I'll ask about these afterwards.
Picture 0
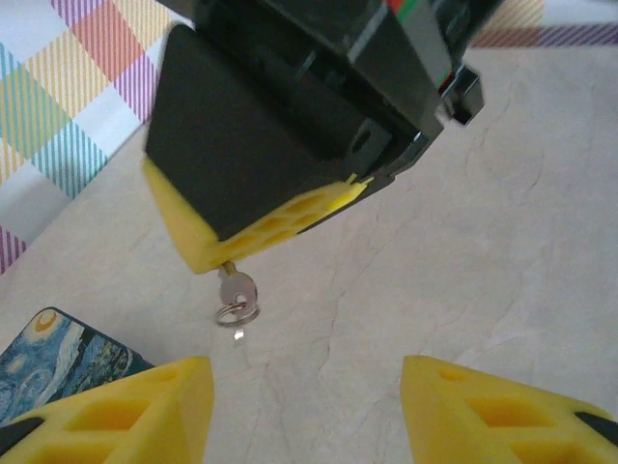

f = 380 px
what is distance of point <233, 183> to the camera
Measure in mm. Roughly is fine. Its depth is about 90 millimeters.
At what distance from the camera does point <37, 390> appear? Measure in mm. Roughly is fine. Point <37, 390> sits about 281 millimeters away.
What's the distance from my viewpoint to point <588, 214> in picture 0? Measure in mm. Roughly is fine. Roughly 320 millimeters from the viewpoint.
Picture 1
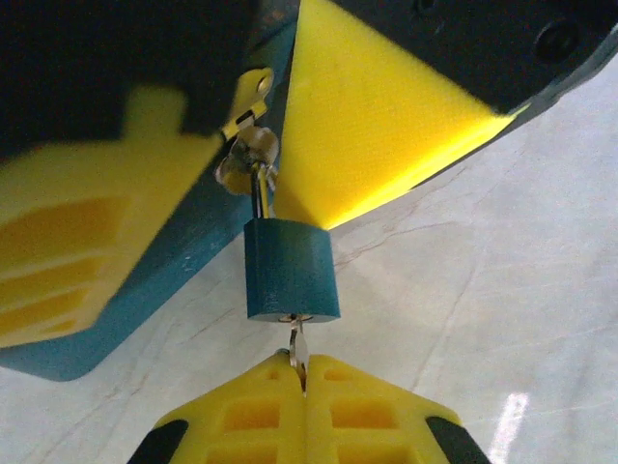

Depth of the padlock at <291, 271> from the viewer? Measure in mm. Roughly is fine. Maybe 89 millimeters.
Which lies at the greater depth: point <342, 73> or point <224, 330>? Point <224, 330> is the farther one.
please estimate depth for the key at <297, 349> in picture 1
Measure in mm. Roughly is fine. About 90 millimeters.
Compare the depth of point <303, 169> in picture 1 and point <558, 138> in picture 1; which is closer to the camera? Point <303, 169> in picture 1.
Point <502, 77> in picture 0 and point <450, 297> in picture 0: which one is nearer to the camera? Pretty sure it's point <450, 297> in picture 0.
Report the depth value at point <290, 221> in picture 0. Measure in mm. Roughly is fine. It's 106 millimeters away.
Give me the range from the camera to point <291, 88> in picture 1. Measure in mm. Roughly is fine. Approximately 87 millimeters.
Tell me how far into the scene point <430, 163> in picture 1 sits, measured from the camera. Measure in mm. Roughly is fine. About 78 millimeters from the camera.
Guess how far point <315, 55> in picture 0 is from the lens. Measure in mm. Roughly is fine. Point <315, 55> in picture 0 sits about 86 millimeters away.
